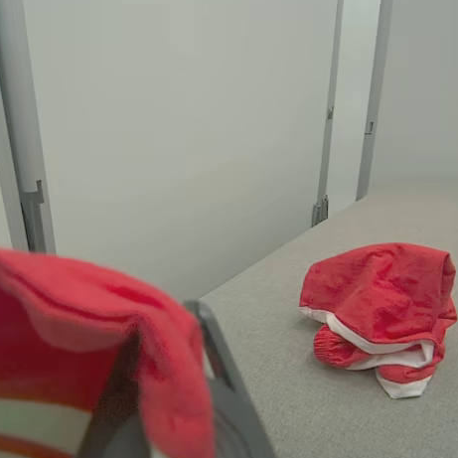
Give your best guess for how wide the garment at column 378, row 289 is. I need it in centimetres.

14.1

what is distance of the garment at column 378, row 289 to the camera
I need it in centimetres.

47.4

